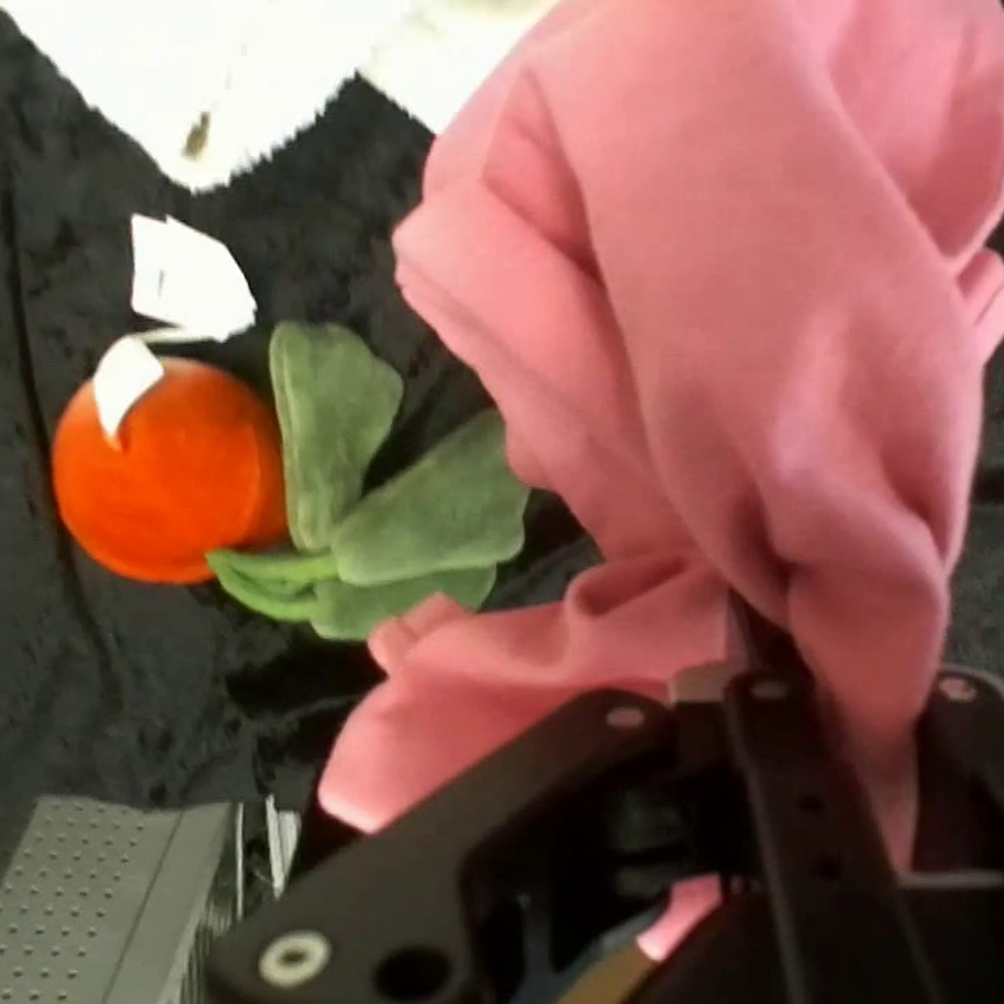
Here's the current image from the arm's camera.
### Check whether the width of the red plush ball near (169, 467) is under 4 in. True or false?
True.

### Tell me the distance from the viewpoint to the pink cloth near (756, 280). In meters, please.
About 0.119 m.

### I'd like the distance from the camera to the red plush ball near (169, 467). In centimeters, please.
About 31.9 cm.

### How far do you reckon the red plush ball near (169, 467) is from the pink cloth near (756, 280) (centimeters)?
About 25.4 cm.

